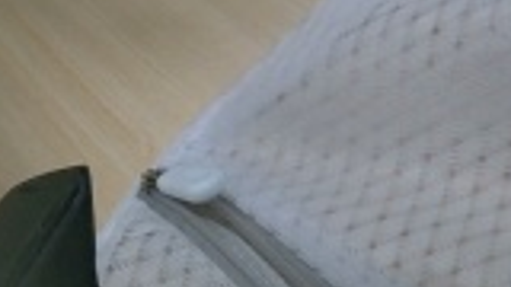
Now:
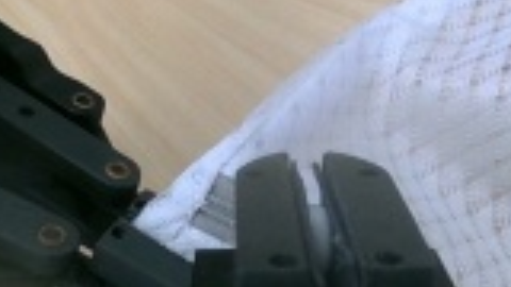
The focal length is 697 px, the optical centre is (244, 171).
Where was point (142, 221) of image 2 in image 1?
moved
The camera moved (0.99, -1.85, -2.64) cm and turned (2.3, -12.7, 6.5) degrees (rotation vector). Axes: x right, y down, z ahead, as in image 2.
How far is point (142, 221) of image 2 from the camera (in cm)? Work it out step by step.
Match in image 1: it moved, so can't triangulate
Depth by eye ≈ 12.4 cm
